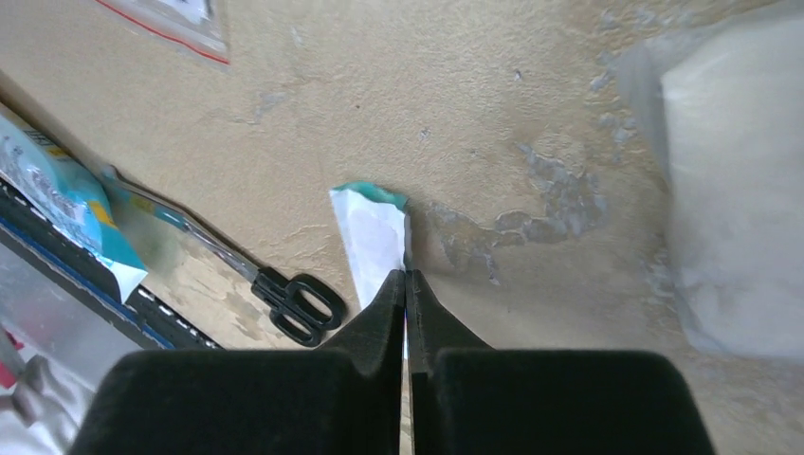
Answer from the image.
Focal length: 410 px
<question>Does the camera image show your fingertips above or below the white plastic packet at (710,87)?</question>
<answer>below</answer>
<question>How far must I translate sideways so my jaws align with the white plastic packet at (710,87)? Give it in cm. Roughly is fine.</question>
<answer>right 6 cm</answer>
